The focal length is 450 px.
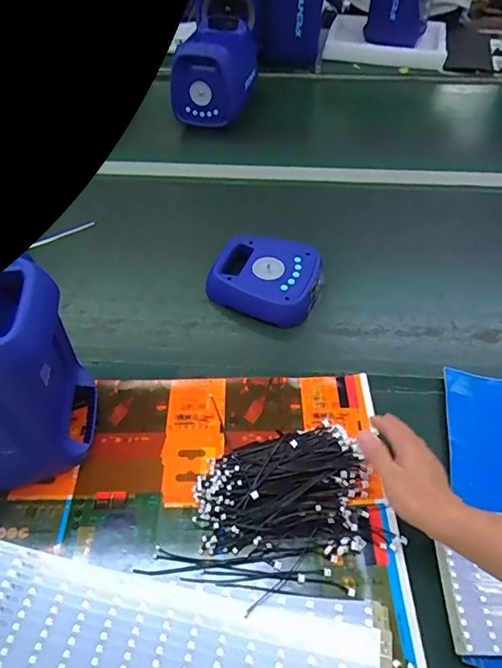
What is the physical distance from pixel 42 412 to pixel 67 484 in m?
0.123

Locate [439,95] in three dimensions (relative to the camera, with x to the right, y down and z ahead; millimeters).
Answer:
(502, -635, 1198)

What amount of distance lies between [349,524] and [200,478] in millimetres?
175

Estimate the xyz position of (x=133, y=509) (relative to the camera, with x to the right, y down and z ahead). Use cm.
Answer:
(-13.4, 20.1, 51.7)

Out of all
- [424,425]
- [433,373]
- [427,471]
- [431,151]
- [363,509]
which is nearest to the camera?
[427,471]

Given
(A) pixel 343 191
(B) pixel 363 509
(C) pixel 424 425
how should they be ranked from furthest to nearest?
(A) pixel 343 191 → (C) pixel 424 425 → (B) pixel 363 509

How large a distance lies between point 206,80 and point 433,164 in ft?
2.374

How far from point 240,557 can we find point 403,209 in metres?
0.686

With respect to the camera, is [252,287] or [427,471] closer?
[427,471]

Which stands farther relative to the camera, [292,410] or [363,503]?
[292,410]

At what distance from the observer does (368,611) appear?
0.435 metres

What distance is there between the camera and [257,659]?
0.416 metres

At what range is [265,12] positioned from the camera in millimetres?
1125

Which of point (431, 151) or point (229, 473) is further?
point (431, 151)

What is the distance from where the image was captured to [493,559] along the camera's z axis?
1.258ft

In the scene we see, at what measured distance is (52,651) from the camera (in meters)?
0.419

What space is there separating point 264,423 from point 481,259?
50.4 centimetres

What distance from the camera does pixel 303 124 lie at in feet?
4.458

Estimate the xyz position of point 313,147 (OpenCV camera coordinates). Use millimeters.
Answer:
(195, -588, 1418)

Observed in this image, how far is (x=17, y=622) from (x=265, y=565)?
244 mm

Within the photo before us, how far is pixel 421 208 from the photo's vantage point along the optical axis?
2.850 ft

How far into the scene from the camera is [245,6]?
1056 mm

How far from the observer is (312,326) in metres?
0.701
